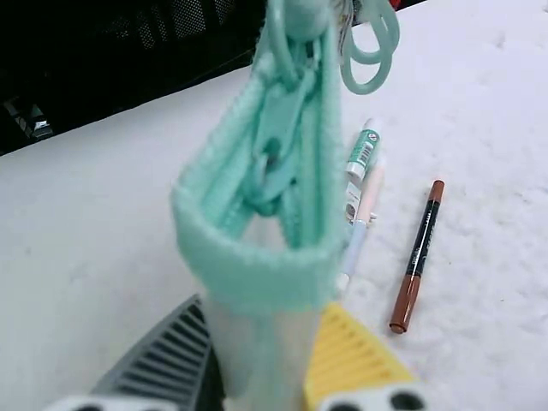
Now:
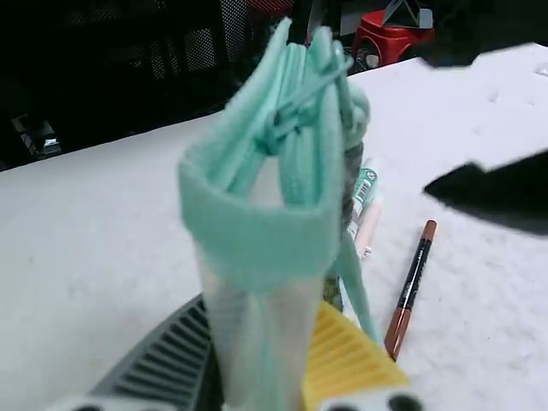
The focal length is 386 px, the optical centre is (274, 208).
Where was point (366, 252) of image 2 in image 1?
[371, 218]
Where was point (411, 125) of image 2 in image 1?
[413, 79]
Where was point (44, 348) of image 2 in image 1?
[49, 340]
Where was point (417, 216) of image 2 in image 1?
[423, 176]
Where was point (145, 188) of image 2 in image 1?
[138, 167]
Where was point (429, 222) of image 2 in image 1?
[436, 182]
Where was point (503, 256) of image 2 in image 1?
[515, 213]
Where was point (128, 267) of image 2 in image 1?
[127, 251]
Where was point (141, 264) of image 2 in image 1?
[140, 247]
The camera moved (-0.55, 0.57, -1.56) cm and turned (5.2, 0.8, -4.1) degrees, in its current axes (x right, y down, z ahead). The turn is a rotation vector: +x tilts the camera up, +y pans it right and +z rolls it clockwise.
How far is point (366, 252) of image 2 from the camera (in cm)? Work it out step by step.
Same point in image 1: (371, 218)
Lens distortion: small
With the camera's turn undone = (371, 218) rotated by (-5.2, -0.8, 4.1) degrees = (364, 260)
Parallax in y = 260 − 252 = 8 px, too small to triangulate
Estimated depth ≈ 35.2 cm
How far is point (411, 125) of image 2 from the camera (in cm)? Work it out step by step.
Same point in image 1: (413, 79)
Lens distortion: small
With the camera's turn undone = (413, 79) rotated by (-5.2, -0.8, 4.1) degrees = (411, 127)
Parallax in y = 127 − 125 = 2 px, too small to triangulate
Estimated depth ≈ 47.7 cm
